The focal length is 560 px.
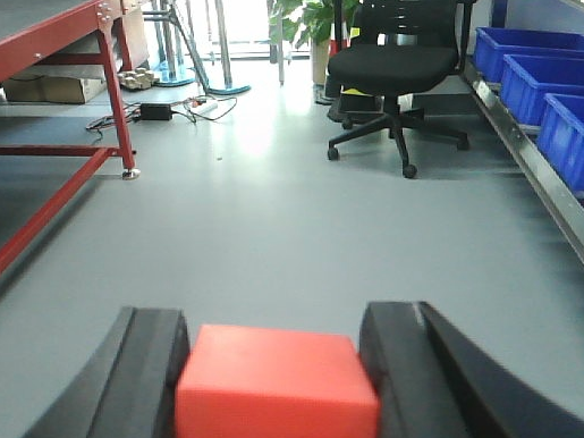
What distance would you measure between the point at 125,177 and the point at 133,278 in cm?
76.6

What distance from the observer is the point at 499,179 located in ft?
7.54

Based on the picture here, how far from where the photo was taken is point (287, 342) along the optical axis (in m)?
0.10

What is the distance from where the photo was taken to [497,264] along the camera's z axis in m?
1.82

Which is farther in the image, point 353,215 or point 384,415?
point 353,215

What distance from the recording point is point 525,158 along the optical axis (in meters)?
1.77

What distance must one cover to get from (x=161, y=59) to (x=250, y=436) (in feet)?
13.72

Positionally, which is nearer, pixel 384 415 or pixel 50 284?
pixel 384 415

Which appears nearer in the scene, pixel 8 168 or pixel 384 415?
pixel 384 415

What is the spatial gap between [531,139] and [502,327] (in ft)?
2.08

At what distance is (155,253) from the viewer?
1945 millimetres

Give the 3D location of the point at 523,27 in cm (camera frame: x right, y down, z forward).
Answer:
(109.9, -91.3, 269.3)

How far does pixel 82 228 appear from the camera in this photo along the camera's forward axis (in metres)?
2.12

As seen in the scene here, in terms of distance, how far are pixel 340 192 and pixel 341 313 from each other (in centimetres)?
72.6

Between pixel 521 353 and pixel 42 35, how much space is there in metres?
1.67

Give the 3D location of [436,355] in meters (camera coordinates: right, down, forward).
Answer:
(0.023, 0.022, 0.095)

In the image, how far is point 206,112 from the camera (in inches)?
123.03

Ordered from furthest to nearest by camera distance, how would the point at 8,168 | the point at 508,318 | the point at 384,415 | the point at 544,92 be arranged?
the point at 8,168 > the point at 544,92 > the point at 508,318 > the point at 384,415

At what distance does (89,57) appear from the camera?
2225 mm

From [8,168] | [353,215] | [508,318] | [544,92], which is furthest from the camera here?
[8,168]

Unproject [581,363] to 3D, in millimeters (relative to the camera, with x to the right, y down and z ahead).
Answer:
(721, 360, 1469)

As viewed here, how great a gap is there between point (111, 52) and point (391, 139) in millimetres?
1327

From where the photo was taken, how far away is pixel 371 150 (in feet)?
8.51
